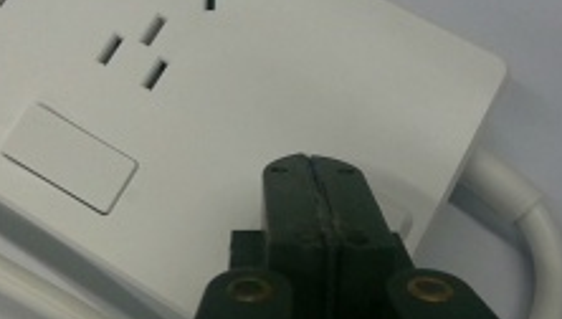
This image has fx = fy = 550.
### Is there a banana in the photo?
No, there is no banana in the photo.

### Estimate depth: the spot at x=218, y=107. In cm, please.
12.5

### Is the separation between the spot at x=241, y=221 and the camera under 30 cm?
Yes

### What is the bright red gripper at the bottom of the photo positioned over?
The gripper is dark, not red; it's over a white power strip.

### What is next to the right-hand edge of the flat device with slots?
A thick, pale, curved cable is next to the right-hand edge of the device.

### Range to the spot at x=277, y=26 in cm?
13.0

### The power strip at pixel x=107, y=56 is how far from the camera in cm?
12.8

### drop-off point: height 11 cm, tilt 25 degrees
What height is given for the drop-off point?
The height given for the drop-off point is 11 cm.

